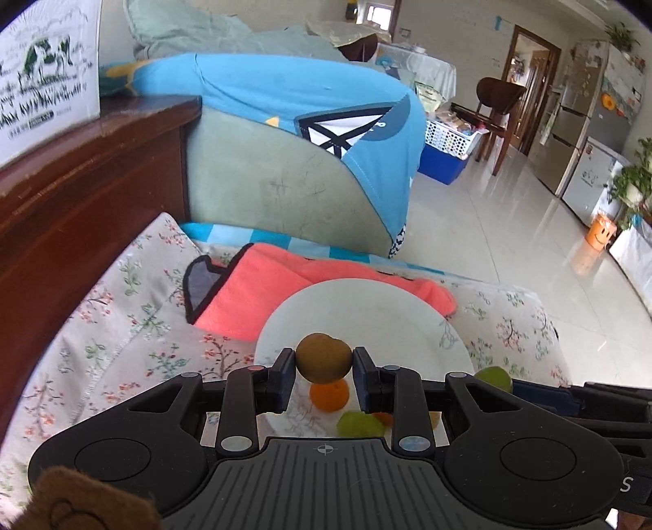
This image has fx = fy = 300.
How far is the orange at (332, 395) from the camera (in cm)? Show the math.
Real size ≈ 3.0 cm
Opposite edges: (310, 400), (349, 393)
Size in the image = √((349 − 310)² + (400 − 393)²) = 40 px
Depth = focal length × real size ÷ size in the image = 300 × 3.0 ÷ 40 = 22.5 cm
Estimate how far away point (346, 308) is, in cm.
30.2
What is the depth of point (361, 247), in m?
0.423
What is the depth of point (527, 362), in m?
0.306
